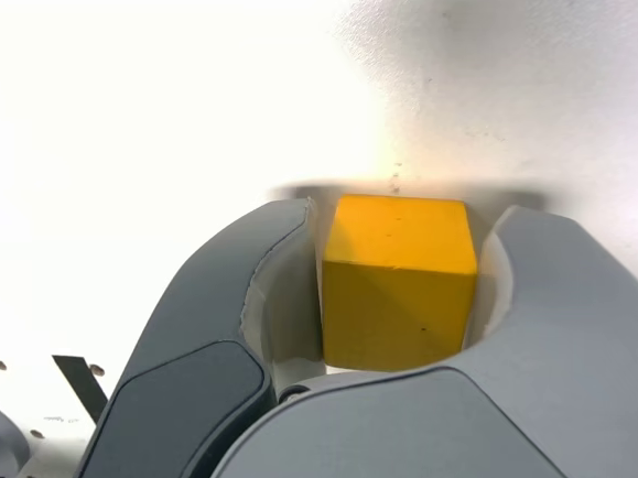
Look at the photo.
Q: Please tell me whether the yellow cube at pixel x=398, y=281 or the surface at x=213, y=326 is farther from the camera.
A: yellow cube at pixel x=398, y=281
Q: Give the depth of the surface at x=566, y=182 relative to the camera. (in centimeters) Number only.
A: 13.1
Q: Relative to the camera, is the surface at x=302, y=129 farther off than the surface at x=30, y=421? (yes/no)
A: no
